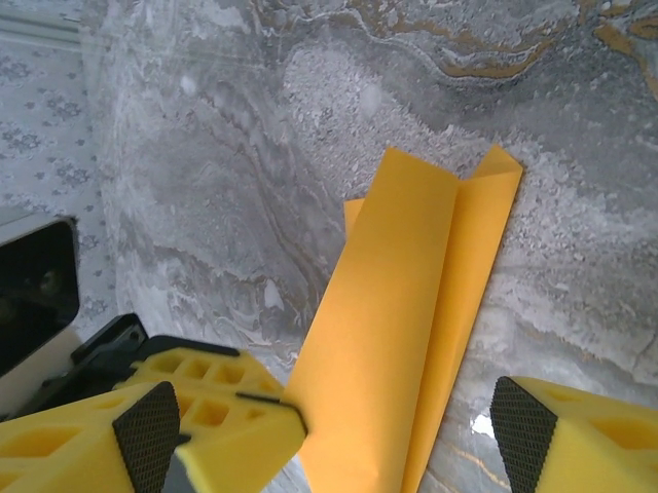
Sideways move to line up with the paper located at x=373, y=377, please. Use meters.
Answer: 0.013 to the right
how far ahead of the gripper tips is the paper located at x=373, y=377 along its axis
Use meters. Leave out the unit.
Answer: 0.027
